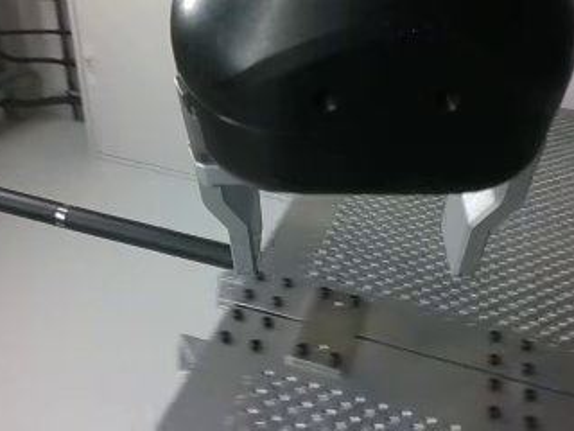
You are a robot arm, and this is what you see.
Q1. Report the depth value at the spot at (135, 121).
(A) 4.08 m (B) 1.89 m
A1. B

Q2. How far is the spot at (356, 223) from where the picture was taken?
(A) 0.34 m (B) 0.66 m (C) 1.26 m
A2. B

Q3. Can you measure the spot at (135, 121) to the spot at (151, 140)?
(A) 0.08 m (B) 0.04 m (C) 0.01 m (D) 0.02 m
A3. A

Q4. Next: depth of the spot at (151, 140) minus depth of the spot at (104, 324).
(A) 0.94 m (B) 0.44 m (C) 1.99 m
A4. B

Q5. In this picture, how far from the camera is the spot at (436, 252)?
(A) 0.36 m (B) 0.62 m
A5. B

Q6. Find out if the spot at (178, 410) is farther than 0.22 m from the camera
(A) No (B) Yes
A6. B

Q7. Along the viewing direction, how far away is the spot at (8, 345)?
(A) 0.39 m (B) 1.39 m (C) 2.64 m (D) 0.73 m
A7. B

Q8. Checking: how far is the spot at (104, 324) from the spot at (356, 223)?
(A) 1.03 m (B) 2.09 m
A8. A

